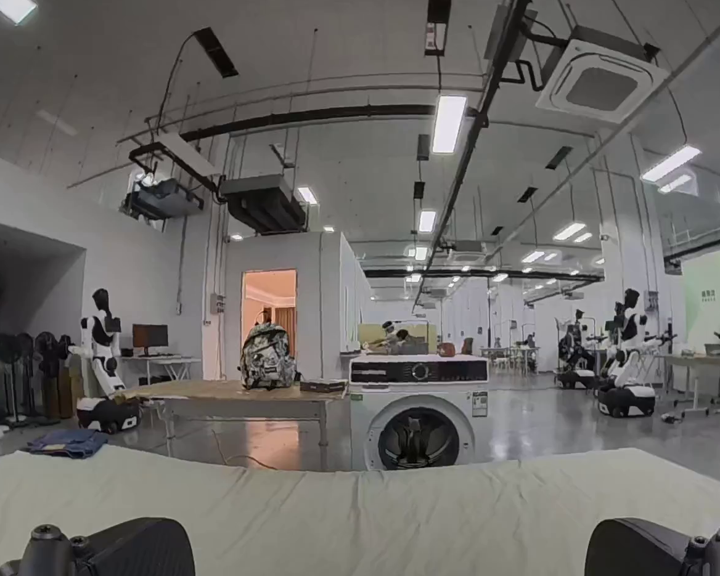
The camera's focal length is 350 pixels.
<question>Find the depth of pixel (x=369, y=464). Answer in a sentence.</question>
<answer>Pixel (x=369, y=464) appears at a camera distance of 135 centimetres.</answer>
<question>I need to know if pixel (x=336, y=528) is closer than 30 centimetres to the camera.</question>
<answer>no</answer>
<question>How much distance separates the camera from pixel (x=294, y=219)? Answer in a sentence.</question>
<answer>Pixel (x=294, y=219) is at a depth of 643 centimetres.</answer>
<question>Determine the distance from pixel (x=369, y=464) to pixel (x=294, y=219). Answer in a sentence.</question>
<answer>The actual distance between pixel (x=369, y=464) and pixel (x=294, y=219) is close to 562 centimetres.</answer>
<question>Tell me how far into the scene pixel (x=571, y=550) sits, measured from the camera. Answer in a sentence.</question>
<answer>The estimated depth of pixel (x=571, y=550) from the camera is 37 centimetres.</answer>
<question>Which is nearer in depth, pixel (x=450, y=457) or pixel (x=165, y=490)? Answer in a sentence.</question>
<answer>Of pixel (x=450, y=457) and pixel (x=165, y=490), nearest the camera position is pixel (x=165, y=490).</answer>
